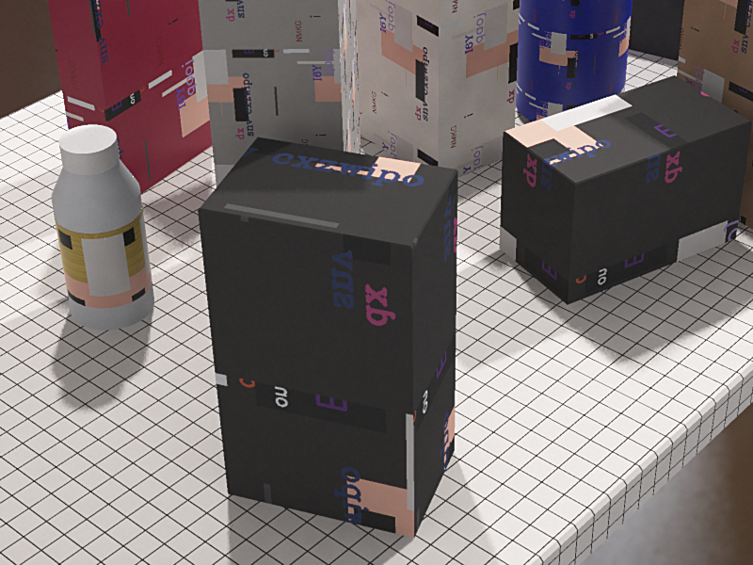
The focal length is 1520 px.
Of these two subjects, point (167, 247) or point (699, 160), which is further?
point (167, 247)

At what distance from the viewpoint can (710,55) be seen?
879mm

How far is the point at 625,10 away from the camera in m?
0.961

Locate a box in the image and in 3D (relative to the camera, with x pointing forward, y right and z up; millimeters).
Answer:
(334, 330), at (645, -18, -20)

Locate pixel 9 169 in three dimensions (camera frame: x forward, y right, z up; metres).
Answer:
(0.978, -0.237, 0.073)

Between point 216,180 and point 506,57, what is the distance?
285 mm

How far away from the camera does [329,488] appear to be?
2.300 feet

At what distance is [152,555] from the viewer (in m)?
0.697

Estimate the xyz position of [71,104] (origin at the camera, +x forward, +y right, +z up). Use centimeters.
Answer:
(91.3, -18.4, 10.7)

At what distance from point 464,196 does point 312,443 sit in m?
0.295

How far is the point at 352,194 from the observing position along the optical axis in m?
0.640

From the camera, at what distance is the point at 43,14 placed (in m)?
3.051

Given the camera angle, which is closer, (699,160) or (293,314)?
(293,314)

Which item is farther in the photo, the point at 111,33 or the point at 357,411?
the point at 111,33

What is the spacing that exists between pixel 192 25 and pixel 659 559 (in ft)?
3.562

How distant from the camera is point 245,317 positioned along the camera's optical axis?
65.9 cm

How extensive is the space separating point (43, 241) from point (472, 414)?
299mm

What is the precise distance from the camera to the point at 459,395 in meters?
0.785
